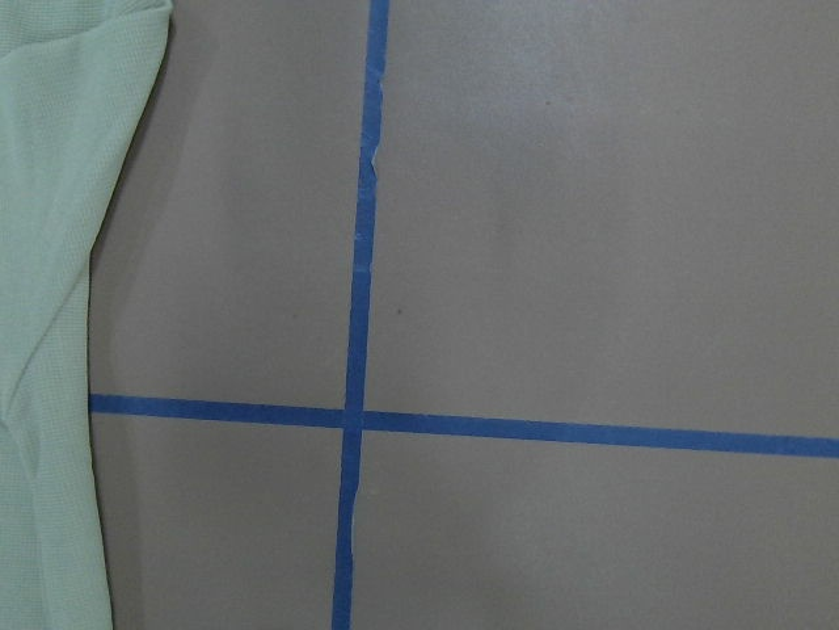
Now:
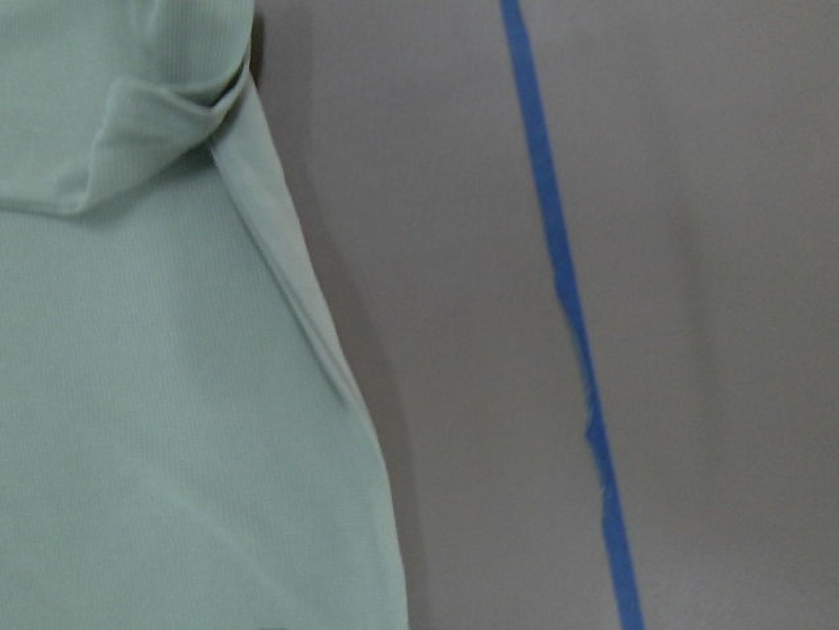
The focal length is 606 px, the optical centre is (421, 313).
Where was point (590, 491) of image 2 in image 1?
out of view
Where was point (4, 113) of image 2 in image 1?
out of view
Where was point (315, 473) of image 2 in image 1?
out of view
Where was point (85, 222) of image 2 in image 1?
out of view
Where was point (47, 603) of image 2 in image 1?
out of view
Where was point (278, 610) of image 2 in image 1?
out of view
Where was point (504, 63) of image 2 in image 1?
[326, 576]
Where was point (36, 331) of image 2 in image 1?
out of view
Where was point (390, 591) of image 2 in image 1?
out of view
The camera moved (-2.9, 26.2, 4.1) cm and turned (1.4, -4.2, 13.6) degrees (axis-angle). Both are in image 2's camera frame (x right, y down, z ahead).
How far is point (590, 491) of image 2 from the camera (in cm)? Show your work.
Match in image 1: out of view, so can't triangulate
Depth by eye ≈ 26.9 cm
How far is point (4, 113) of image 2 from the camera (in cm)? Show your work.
Match in image 1: out of view, so can't triangulate
Depth by eye ≈ 29.9 cm
